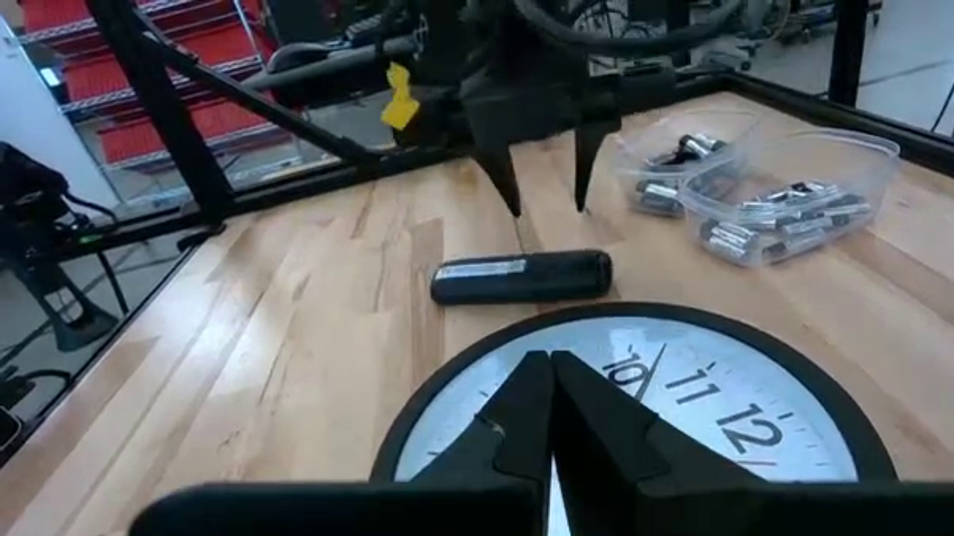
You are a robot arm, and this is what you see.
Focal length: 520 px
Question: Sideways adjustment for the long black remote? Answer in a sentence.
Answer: It's 2.6 cm to the right.

